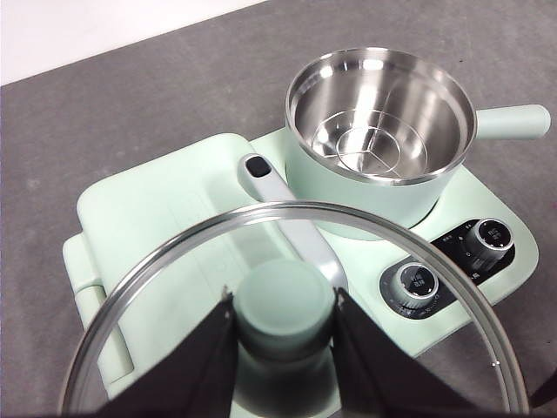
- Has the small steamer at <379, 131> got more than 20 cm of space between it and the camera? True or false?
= True
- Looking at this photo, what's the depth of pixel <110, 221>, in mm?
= 329
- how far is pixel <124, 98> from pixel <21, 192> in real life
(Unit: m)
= 0.177
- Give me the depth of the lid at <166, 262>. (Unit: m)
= 0.169
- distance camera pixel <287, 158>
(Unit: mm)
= 361
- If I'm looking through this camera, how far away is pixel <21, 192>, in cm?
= 45.1
